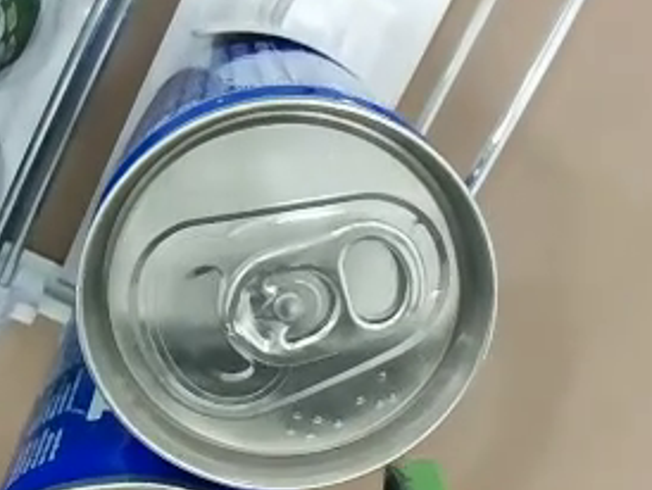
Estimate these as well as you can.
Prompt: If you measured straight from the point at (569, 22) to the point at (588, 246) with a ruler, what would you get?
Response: About 6.9 centimeters

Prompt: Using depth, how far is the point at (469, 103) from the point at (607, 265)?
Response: About 7.0 centimeters

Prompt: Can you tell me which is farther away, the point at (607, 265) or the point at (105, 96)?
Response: The point at (607, 265)

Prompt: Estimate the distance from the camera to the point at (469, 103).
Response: About 24.2 centimeters

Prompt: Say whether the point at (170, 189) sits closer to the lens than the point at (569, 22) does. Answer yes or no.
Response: Yes

